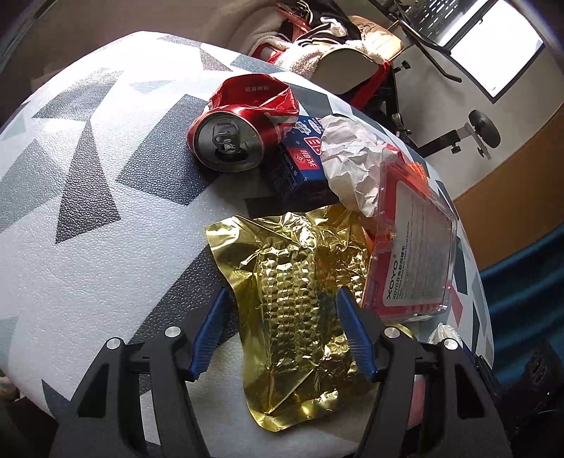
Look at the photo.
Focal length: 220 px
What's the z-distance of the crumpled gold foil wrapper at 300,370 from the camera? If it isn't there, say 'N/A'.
Roughly 0.099 m from the viewpoint.
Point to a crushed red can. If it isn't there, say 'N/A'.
240,130
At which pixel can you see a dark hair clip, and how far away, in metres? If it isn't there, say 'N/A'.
N/A
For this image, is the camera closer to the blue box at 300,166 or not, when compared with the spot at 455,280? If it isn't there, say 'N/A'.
yep
